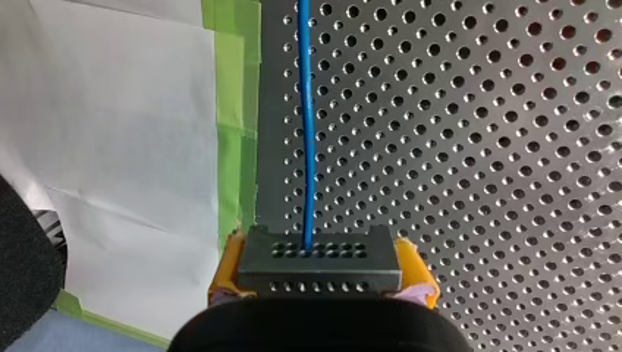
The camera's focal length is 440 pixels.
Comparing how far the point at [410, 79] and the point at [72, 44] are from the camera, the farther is the point at [72, 44].
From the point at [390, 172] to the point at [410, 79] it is 81 mm.
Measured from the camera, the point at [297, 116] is 373 mm away.
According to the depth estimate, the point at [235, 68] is 371 mm from the camera.
